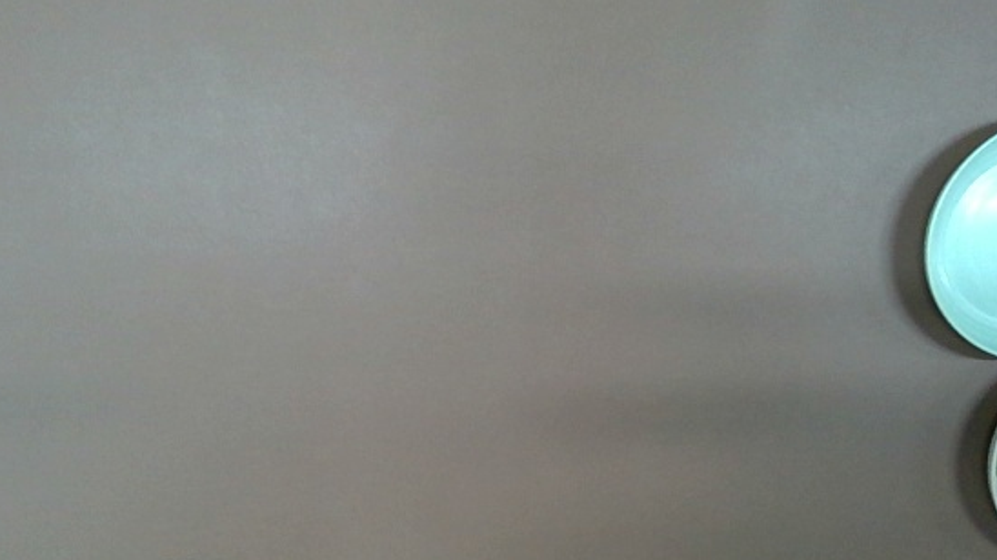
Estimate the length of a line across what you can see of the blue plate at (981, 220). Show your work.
Physical size ~ 15.7 cm
Edges: (978, 150), (978, 346)
Size in pixels = 346 - 150 = 196 px
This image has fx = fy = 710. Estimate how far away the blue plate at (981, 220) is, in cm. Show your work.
Distance = focal length * physical size / size in pixels = 710 * 15.7 / 196 = 56.9 cm
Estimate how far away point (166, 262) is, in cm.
60.9
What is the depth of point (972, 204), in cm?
56.5
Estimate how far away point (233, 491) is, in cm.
64.2
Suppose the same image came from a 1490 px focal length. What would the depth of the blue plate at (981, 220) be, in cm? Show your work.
Distance = focal length * physical size / size in pixels = 1490 * 15.7 / 196 = 119.4 cm
